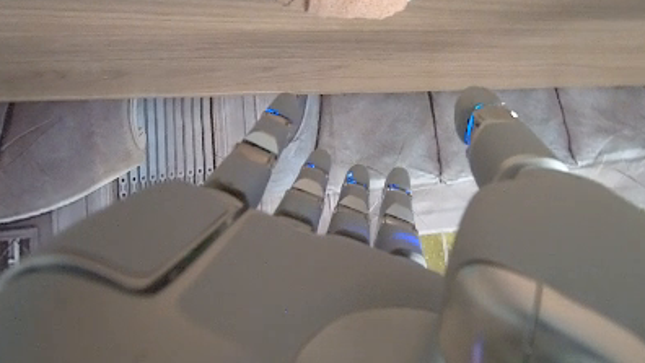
Depth-wise, which is further back, the point at 202,23 or the point at 598,54? Reply in plain English.
That would be the point at 598,54.
Depth-wise, which is further back, the point at 137,30 or the point at 497,12? Reply in plain English.
That would be the point at 137,30.
Depth-wise, which is further back, the point at 254,116 or the point at 103,2? Reply in plain English.
That would be the point at 254,116.
How far is the point at 2,240 from me, looking through this camera? Reply in plain English.
20.7 inches or so.
Distance of the point at 103,2 relative to the point at 137,30? Reply in plain English.
Just about 1.7 inches.
